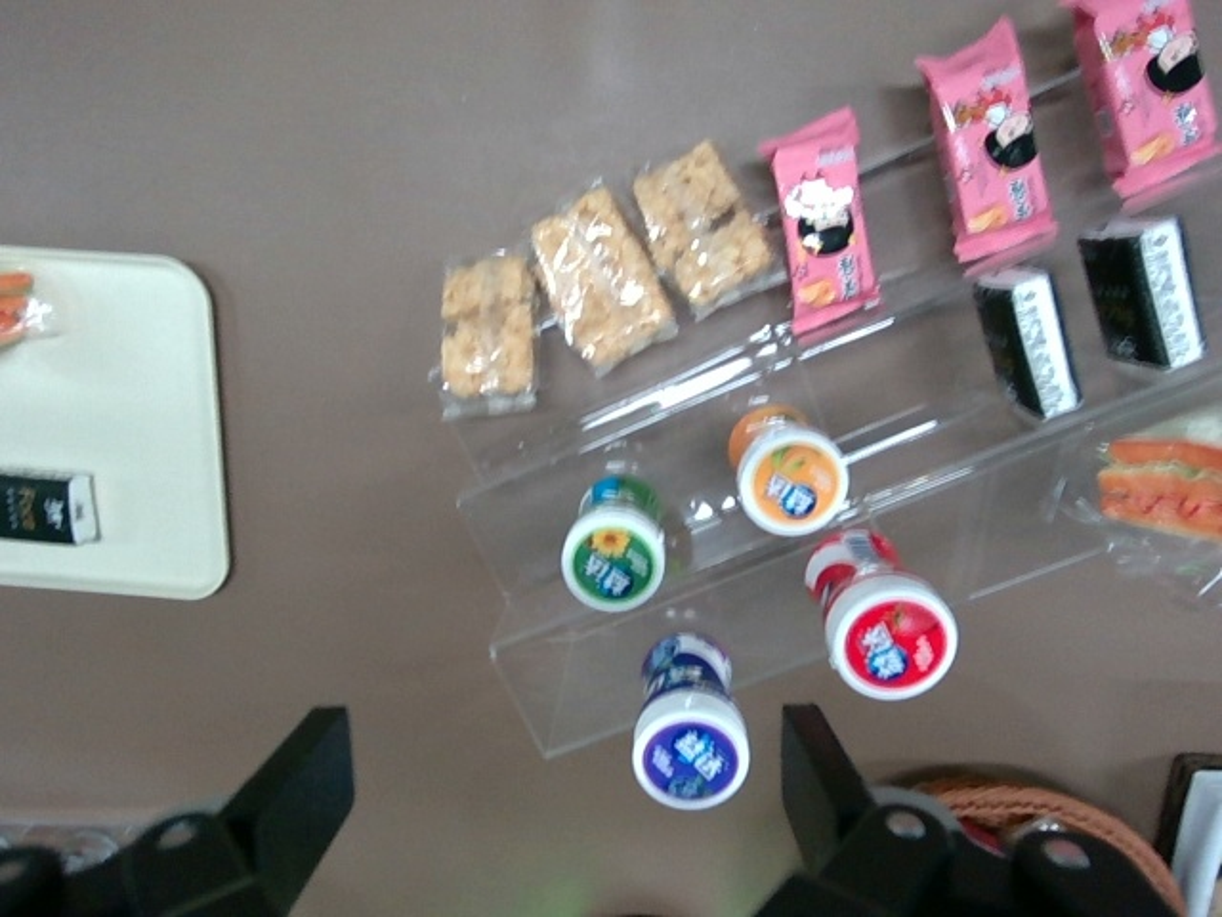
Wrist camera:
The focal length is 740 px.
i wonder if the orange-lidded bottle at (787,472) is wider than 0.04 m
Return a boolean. true
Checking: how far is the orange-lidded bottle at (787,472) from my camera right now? 37.3 cm
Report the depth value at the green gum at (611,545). 38.7 cm
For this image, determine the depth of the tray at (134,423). 56.4 cm
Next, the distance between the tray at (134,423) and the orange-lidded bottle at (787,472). 49.9 cm
